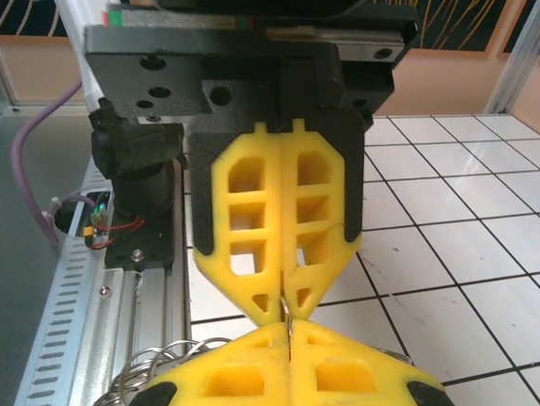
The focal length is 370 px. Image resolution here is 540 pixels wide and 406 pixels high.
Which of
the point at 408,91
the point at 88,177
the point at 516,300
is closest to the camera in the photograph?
the point at 516,300

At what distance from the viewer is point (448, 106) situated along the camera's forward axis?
830 millimetres

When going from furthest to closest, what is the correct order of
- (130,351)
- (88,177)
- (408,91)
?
1. (408,91)
2. (88,177)
3. (130,351)

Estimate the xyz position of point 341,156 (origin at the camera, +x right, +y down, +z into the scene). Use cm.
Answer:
(2.1, -1.4, 11.2)

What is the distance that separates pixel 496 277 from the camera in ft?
1.409

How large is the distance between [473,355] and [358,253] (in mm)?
156

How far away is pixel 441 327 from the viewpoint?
373 mm

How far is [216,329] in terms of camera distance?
0.355 meters

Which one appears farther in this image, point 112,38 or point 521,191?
point 521,191

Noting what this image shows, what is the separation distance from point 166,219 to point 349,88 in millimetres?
356

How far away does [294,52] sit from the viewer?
0.350 feet

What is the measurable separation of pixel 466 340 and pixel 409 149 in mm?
367

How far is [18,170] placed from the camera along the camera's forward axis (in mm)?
336

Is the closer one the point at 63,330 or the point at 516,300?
the point at 63,330

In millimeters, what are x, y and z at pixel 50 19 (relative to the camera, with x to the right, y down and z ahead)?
(-351, -293, 601)

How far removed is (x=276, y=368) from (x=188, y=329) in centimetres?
30.7

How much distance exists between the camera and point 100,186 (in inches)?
19.81

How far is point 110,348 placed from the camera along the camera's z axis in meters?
0.332

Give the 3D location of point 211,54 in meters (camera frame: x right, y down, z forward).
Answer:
(-0.016, -0.041, 0.102)

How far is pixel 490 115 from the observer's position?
0.782 metres

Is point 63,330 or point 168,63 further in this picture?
point 63,330

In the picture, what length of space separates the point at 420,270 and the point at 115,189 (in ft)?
1.198

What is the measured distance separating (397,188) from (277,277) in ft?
1.581
